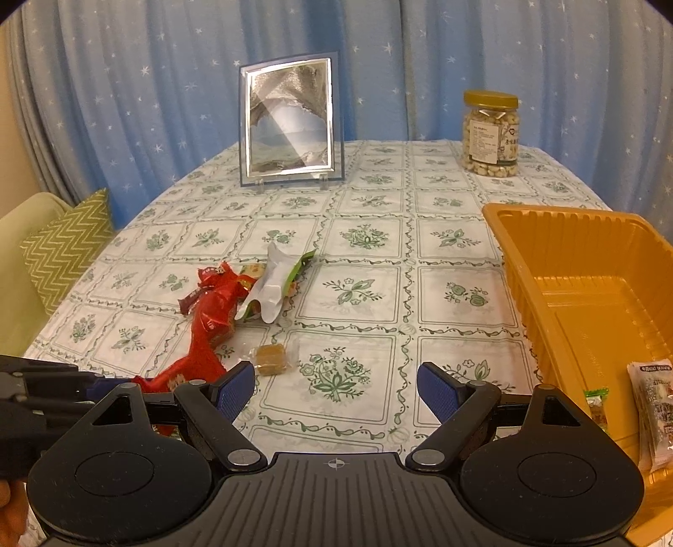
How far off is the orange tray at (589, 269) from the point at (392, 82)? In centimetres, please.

57.5 centimetres.

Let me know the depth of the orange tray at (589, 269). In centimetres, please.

24.2 centimetres.

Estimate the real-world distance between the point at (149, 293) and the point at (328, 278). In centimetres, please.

20.6 centimetres.

